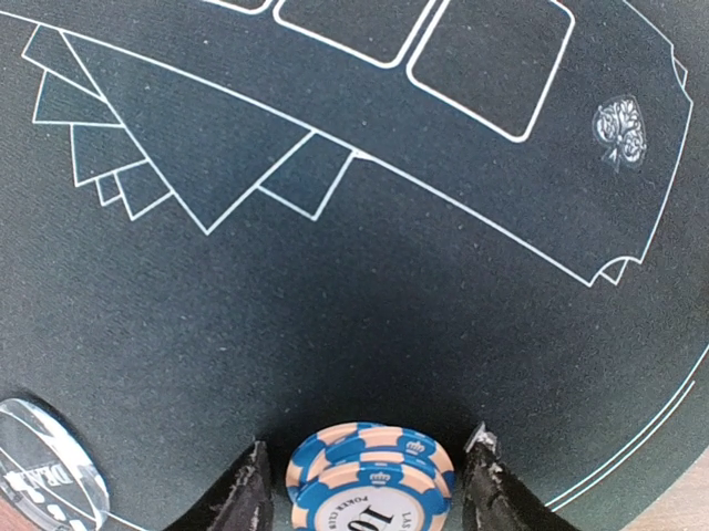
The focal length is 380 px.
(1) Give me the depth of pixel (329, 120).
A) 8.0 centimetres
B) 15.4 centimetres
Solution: A
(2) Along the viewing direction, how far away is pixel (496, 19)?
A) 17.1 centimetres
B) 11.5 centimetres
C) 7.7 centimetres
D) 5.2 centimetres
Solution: C
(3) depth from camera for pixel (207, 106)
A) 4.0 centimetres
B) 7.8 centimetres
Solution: B
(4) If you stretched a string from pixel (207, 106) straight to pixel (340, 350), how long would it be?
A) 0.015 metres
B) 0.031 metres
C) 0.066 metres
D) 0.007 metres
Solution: C
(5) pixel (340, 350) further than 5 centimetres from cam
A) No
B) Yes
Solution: B
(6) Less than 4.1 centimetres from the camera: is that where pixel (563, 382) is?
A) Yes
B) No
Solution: B
